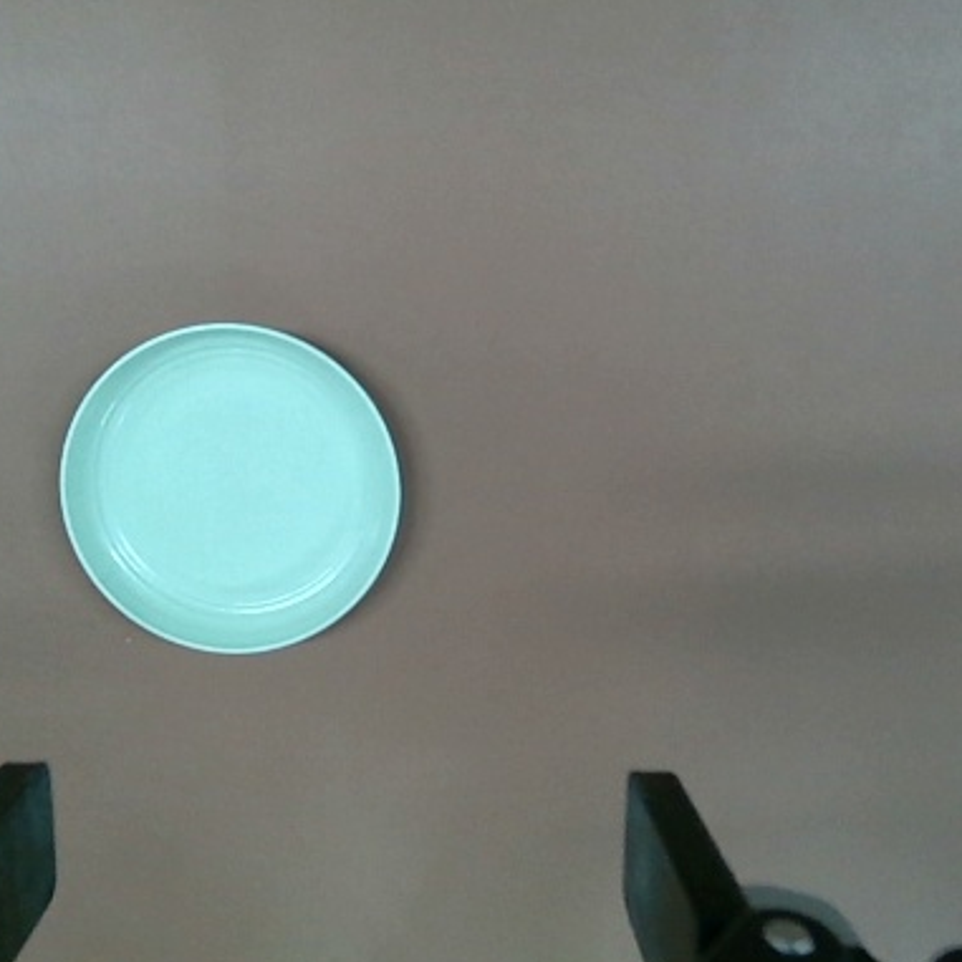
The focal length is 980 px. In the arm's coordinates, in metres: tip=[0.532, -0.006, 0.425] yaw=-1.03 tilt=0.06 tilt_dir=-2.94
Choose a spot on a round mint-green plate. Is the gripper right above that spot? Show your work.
Round mint-green plate: pixel (231, 470)
Spot straight below the gripper: (401, 415)
Offset right in the picture ≈ -0.103 m
Offset up in the picture ≈ -0.033 m
Picture right, in the arm's axes = (cos(yaw), sin(yaw)) = (cos(-1.03), sin(-1.03)) = (0.515, -0.857)
Picture up, in the arm's axes = (-sin(yaw), cos(yaw)) = (0.857, 0.515)
Move = offset right × picture right + offset up × picture up = -0.103 × (0.515, -0.857) + (-0.033) × (0.857, 0.515) = (-0.081, 0.071) m
Goal = tip + move = (0.532, -0.006) + (-0.081, 0.071) = (0.451, 0.065) m
Distance to move = √((-0.081)² + 0.071²) = 0.108 m
Lined up (within 0.02 m)? 0.108 ≥ 0.02, so no
